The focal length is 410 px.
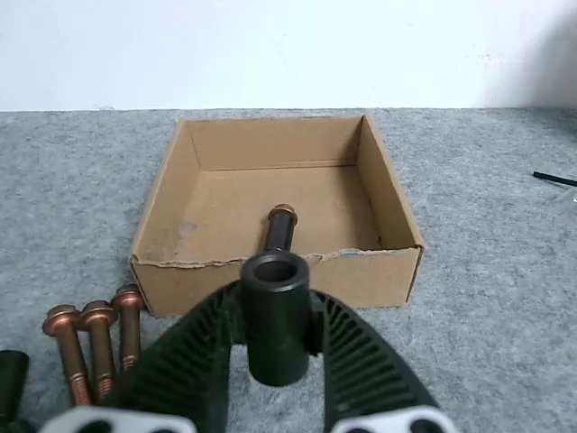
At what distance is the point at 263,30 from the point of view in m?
0.403

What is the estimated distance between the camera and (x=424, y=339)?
0.231 meters

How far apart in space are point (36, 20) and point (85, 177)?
0.173m

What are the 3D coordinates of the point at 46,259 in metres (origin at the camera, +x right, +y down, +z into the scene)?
(-0.173, 0.029, 0.279)

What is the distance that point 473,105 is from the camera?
1.514ft

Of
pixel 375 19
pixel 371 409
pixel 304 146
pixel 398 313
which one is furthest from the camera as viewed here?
pixel 375 19

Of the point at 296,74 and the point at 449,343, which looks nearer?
the point at 449,343

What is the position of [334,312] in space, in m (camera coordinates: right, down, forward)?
(0.010, 0.027, 0.115)

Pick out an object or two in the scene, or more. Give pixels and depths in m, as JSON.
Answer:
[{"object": "cardboard box", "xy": [208, 284], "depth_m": 0.221}, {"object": "black sleeve", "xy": [275, 308], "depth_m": 0.109}]

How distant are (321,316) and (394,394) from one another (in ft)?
0.116

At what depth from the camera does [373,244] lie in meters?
0.288

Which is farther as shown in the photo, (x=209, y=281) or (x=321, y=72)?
(x=321, y=72)

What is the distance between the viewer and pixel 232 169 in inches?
14.08

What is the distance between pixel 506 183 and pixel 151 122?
1.153 ft

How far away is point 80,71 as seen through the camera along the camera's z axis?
426mm

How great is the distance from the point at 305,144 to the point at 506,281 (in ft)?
0.606

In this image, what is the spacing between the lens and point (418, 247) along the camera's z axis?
21.7 centimetres

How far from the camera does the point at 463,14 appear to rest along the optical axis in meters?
0.398
